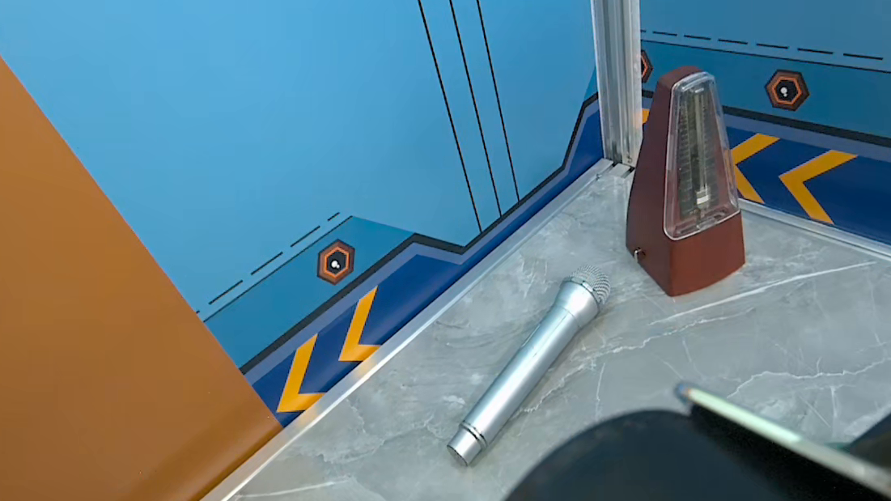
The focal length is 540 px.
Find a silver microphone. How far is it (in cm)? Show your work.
Position in the image: (583, 290)
Opposite edges: (462, 460), (599, 271)
Span in the image = √((599 - 462)² + (460 - 271)²) = 233 px
True span ≈ 22.9 cm
Distance = focal length · true span / span in the image = 540 · 22.9 / 233 = 53.1 cm
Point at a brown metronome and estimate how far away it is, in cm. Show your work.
Position in the image: (685, 219)
Opposite edges: (658, 81), (693, 290)
Span in the image = √((693 - 658)² + (290 - 81)²) = 212 px
True span ≈ 20.5 cm
Distance = focal length · true span / span in the image = 540 · 20.5 / 212 = 52.2 cm
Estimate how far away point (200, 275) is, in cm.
48.5
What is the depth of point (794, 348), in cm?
50.5
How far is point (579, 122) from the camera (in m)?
0.77
